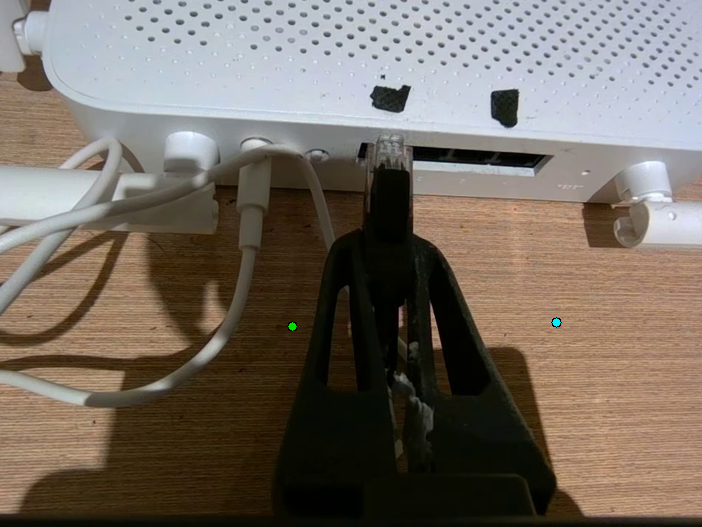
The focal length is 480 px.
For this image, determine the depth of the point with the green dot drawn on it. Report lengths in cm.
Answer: 13.3
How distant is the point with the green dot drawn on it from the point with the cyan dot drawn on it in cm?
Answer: 8.0
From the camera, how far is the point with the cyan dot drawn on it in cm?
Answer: 14.6
